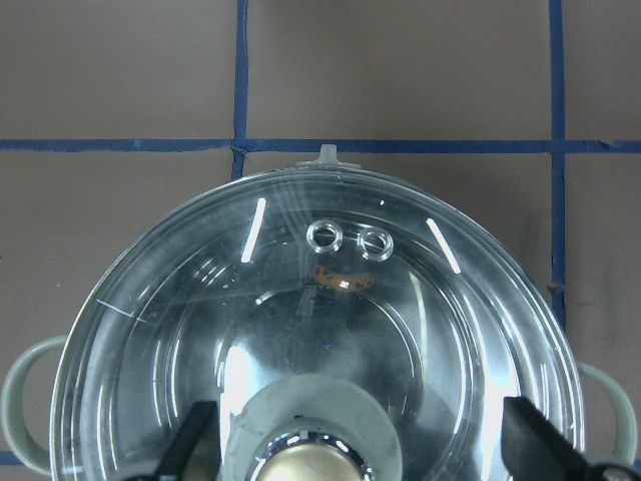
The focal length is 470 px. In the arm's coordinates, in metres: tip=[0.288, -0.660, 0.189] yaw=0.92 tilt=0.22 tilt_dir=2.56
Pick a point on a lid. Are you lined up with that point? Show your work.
Lid: pixel (261, 316)
Going straight down, the gripper lands at: (354, 395)
Gap right in the image ≈ -0.054 m
Gap up in the image ≈ 0.026 m
Image right, in the arm's axes = (cos(yaw), sin(yaw)) = (cos(0.92), sin(0.92)) = (0.606, 0.796)
Image up, in the arm's axes = (-sin(yaw), cos(yaw)) = (-0.796, 0.606)
Move = gap right × image right + gap up × image up = -0.054 × (0.606, 0.796) + 0.026 × (-0.796, 0.606) = (-0.053, -0.027) m
Target = tip + move = (0.288, -0.660) + (-0.053, -0.027) = (0.235, -0.687) m
Distance to move = √((-0.053)² + (-0.027)²) = 0.059 m
Lined up (within 0.02 m)? 0.059 ≥ 0.02, so no
